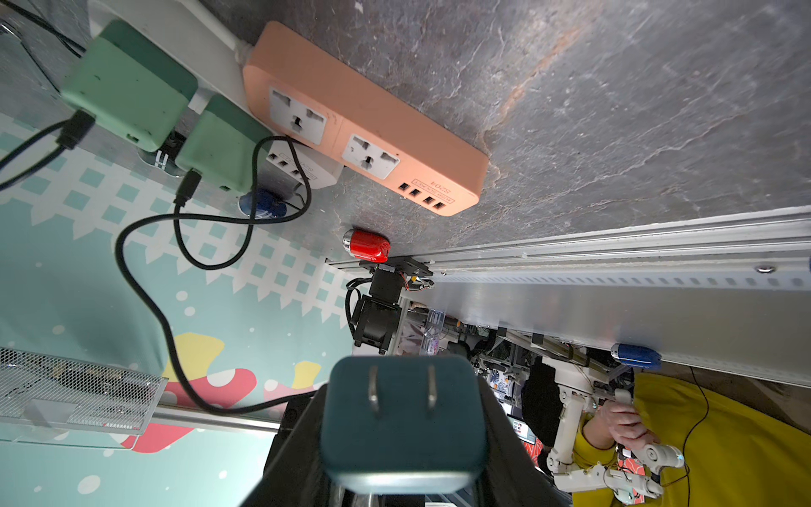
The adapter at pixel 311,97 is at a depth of 6.3 in.
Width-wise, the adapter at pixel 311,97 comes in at 2.2 in.
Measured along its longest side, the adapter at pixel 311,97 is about 6.2 in.
